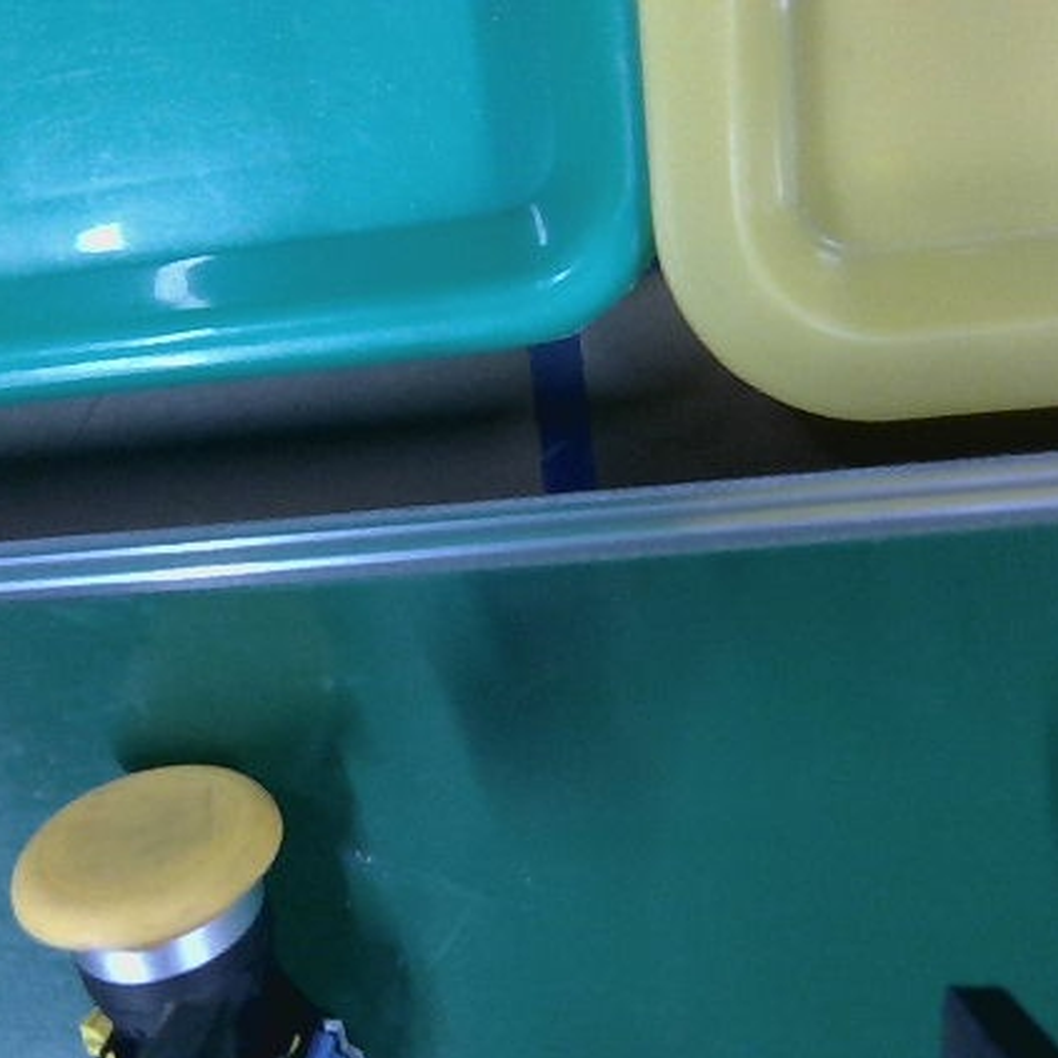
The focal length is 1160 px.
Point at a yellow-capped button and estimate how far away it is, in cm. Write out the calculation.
Location: (153, 851)
Endpoints: (19, 916), (274, 801)
Apparent span = √((274 − 19)² + (916 − 801)²) = 280 px
True span ≈ 4.0 cm
Depth = focal length × true span ÷ apparent span = 1160 × 4.0 ÷ 280 = 16.6 cm
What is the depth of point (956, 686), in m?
0.163
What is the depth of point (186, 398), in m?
0.233
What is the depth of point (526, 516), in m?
0.175
